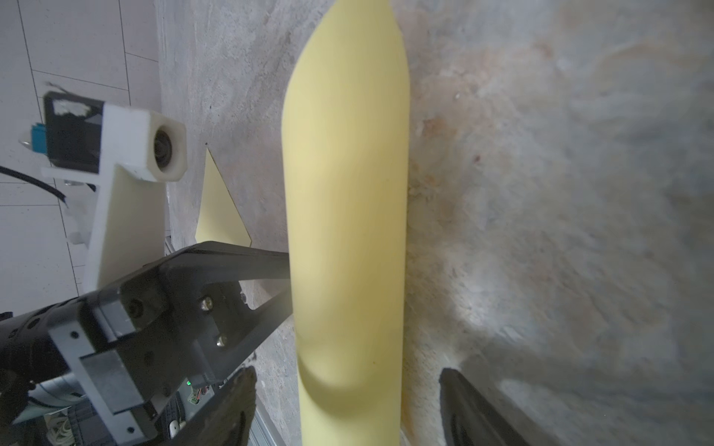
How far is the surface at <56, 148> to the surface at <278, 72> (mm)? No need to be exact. 124 mm.
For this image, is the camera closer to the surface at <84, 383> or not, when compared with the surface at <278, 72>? Yes.
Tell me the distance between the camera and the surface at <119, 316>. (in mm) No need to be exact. 113 mm.
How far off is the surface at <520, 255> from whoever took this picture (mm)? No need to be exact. 81 mm.
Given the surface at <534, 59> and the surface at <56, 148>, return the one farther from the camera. The surface at <56, 148>.
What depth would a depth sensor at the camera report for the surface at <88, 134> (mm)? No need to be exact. 108 mm.
